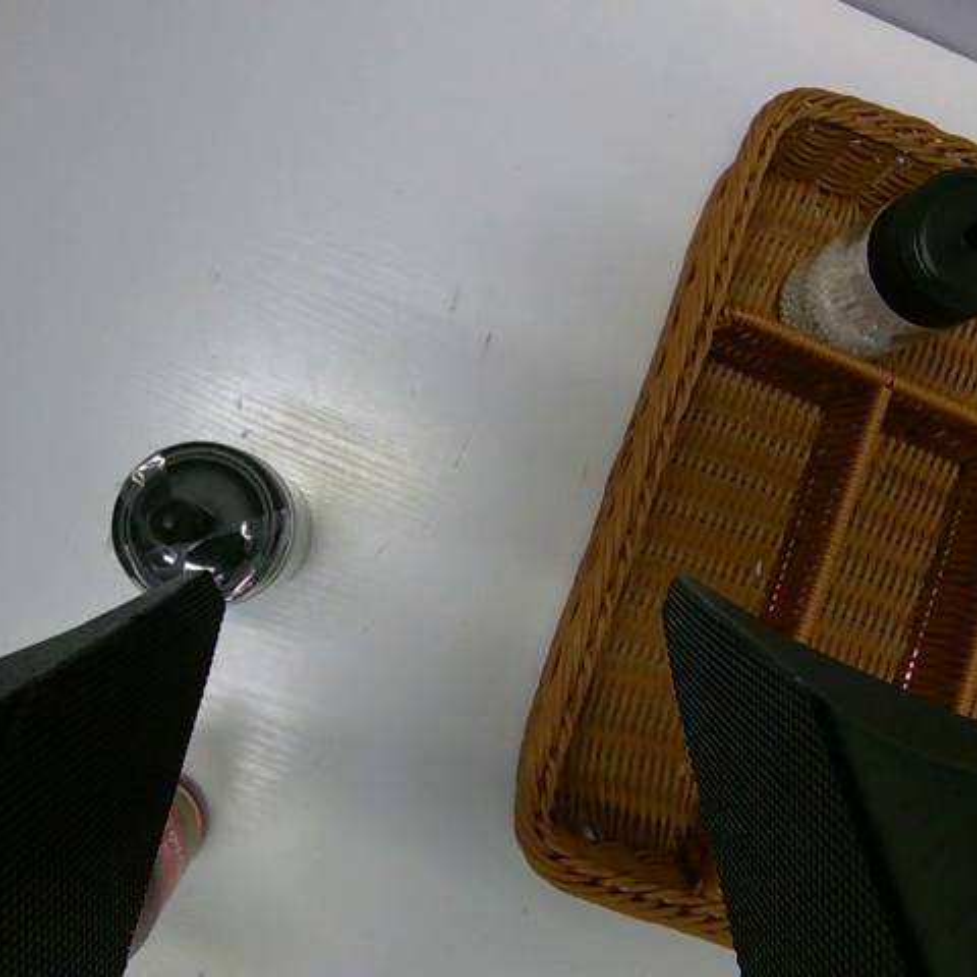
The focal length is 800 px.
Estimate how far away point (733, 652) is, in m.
0.110
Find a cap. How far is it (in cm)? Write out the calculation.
Position in the image: (953, 245)
Endpoints: (938, 326), (976, 169)
Apparent size = sqrt((976 - 938)^2 + (326 - 169)^2) = 162 px
Real size: about 6.3 cm
Distance from the camera = focal length * real size / apparent size = 800 * 6.3 / 162 = 31.1 cm
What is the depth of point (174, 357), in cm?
39.7
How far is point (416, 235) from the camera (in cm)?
41.4
